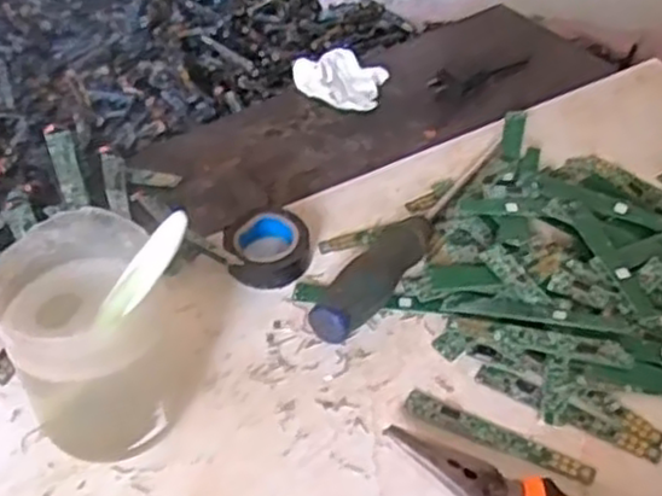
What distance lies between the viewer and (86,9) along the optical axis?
4.625 feet

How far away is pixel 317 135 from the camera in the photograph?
618 millimetres

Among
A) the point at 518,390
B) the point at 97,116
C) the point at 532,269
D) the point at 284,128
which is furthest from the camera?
the point at 97,116

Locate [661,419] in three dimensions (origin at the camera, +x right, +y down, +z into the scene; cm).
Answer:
(17.1, 8.9, 43.5)

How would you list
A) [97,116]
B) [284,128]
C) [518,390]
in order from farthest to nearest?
1. [97,116]
2. [284,128]
3. [518,390]

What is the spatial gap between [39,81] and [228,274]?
0.943 metres

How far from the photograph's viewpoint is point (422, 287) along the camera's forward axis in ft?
1.623

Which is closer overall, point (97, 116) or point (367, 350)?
point (367, 350)

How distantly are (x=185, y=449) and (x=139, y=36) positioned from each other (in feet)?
3.475

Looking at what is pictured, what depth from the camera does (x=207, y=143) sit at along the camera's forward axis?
2.030ft

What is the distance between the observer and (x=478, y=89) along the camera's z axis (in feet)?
2.161

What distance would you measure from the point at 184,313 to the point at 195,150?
0.555 ft

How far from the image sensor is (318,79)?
637 millimetres

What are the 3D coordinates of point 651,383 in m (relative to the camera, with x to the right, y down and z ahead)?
(0.170, 0.072, 0.447)

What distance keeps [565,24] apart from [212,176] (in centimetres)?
88.9

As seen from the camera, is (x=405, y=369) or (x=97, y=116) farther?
(x=97, y=116)

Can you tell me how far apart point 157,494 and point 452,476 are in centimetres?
14.2

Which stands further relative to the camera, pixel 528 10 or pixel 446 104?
pixel 528 10

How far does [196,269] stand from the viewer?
0.508m

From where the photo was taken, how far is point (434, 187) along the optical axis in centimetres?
55.8

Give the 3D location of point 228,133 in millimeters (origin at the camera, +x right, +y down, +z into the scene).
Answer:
(-75, -84, 626)

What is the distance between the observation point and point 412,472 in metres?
0.418

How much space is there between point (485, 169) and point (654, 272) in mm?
130
